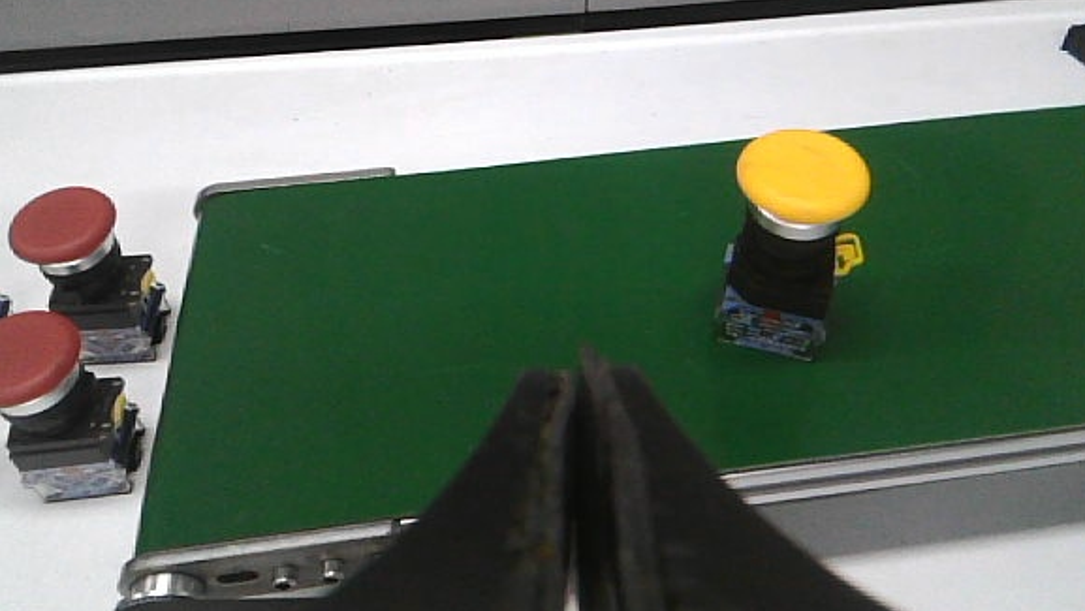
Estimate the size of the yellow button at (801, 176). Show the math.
Physical size: about 3.9 cm
Edges: (738, 176), (869, 176)
Apparent size = 869 - 738 = 131 px
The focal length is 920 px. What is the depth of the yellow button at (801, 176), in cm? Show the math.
Depth = focal length * physical size / apparent size = 920 * 3.9 / 131 = 27.4 cm
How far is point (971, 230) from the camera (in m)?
0.356
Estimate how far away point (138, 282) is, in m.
0.379
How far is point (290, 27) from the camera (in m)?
0.546
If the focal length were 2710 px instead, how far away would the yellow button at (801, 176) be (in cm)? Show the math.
Depth = focal length * physical size / apparent size = 2710 * 3.9 / 131 = 80.7 cm
